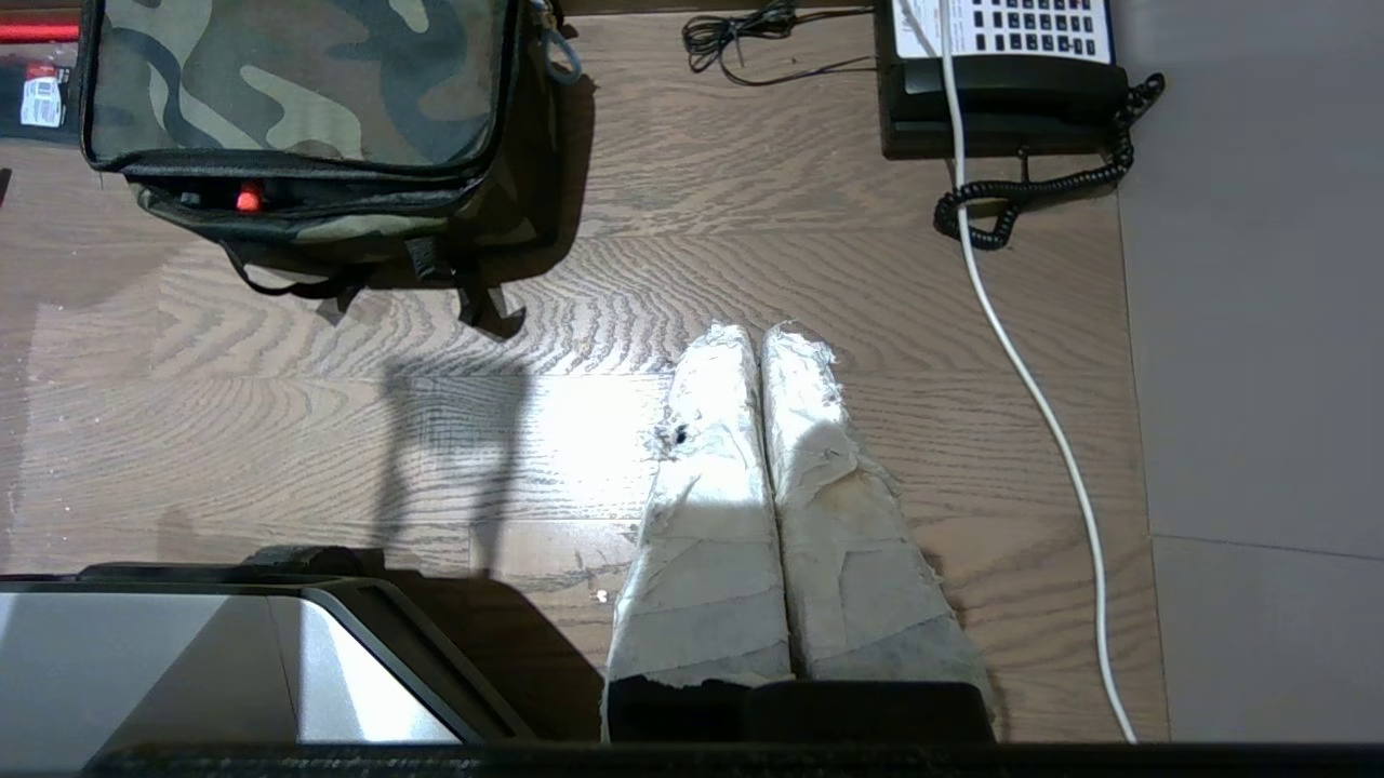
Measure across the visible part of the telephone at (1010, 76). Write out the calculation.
True size ≈ 21.0 cm
Opposite edges: (878, 79), (1124, 74)
Size in pixels = √((1124 - 878)² + (79 - 74)²) = 246 px
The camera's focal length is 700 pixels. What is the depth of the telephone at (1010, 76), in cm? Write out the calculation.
Distance from the camera = focal length × true size / size in pixels = 700 × 21.0 / 246 = 59.8 cm
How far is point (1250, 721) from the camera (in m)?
0.501
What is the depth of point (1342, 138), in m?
0.413
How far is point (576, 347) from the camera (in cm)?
64.8
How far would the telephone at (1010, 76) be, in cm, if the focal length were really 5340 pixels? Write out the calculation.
Distance from the camera = focal length × true size / size in pixels = 5340 × 21.0 / 246 = 455.9 cm
